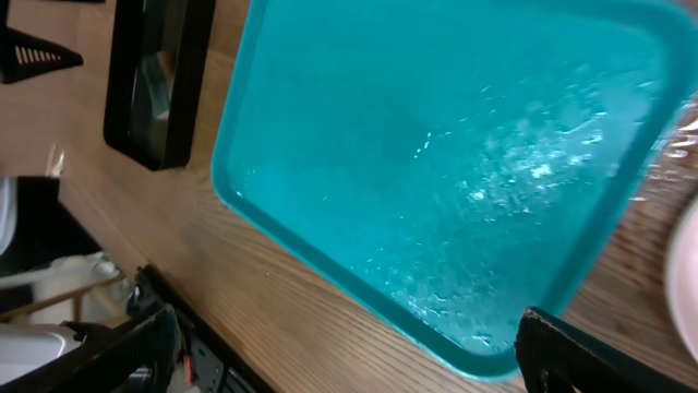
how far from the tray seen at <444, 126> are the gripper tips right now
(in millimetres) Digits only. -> 246
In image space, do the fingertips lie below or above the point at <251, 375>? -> above
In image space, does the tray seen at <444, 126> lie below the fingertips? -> no
